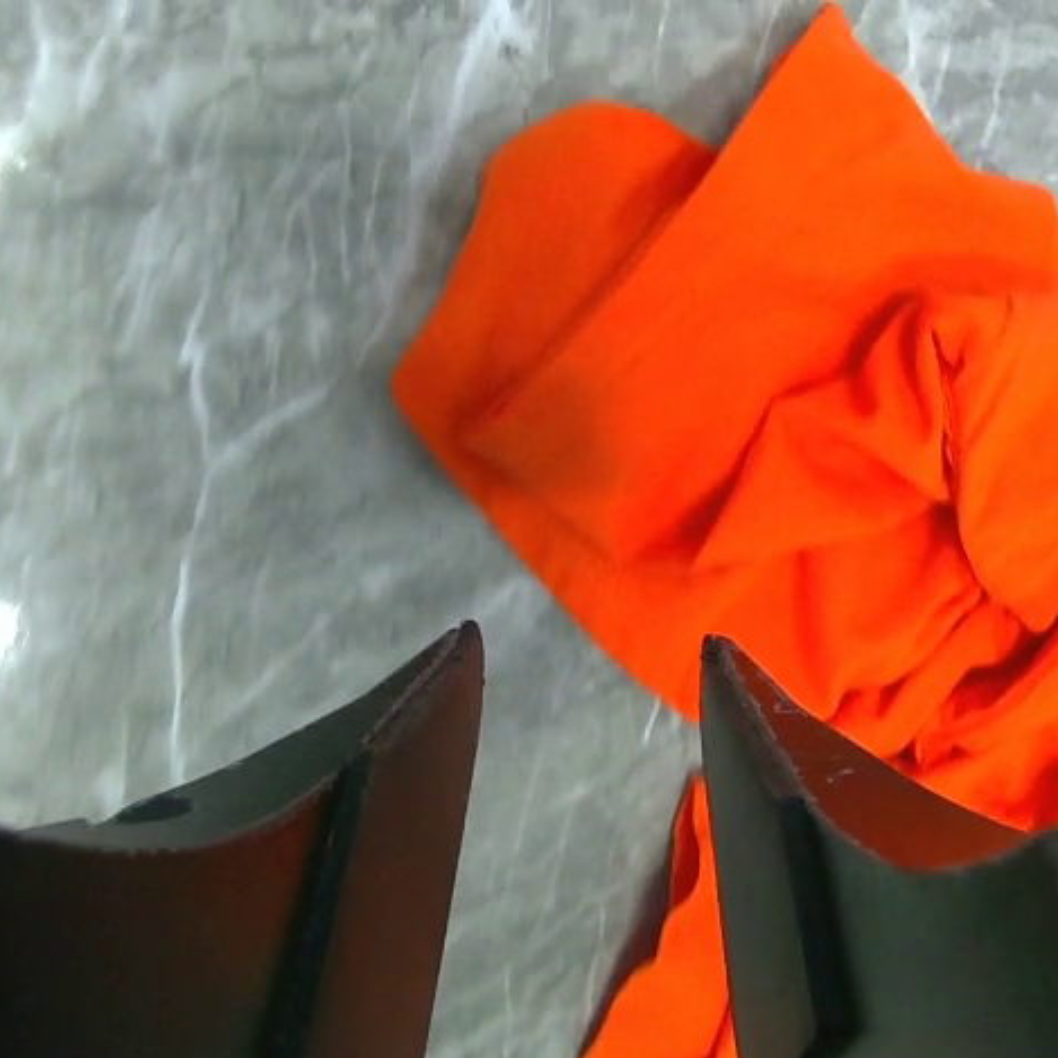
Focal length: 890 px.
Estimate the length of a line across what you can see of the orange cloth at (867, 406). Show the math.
Real size ≈ 17.2 cm
Endpoints: (629, 671), (1052, 201)
Apparent size = √((1052 − 629)² + (671 − 201)²) = 632 px
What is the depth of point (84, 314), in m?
0.165
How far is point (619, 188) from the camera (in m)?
0.190
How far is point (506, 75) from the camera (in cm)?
18.9
